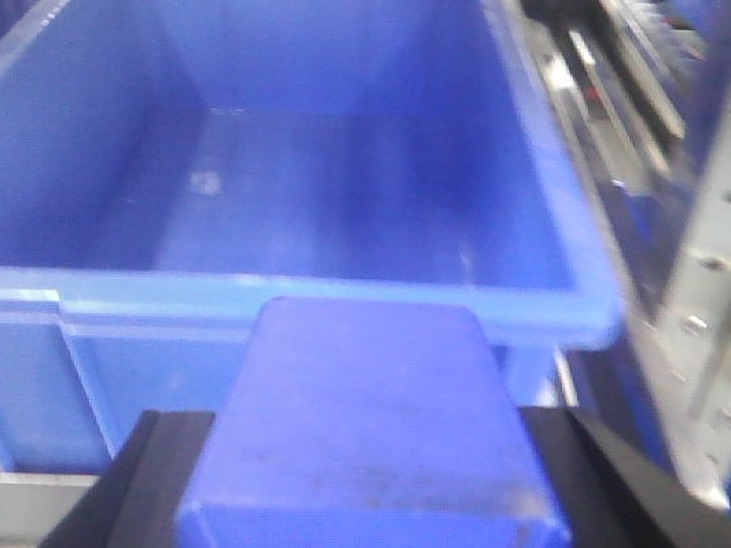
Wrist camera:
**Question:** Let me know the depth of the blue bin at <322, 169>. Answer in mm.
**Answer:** About 654 mm.

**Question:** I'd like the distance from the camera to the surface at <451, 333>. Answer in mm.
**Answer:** About 106 mm.

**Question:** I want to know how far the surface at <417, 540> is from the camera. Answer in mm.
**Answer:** About 65 mm.

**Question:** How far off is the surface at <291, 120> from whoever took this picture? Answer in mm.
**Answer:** About 720 mm.

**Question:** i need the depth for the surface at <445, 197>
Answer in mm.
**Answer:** About 628 mm.

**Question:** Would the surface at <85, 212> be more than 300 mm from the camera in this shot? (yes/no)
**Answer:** Yes.

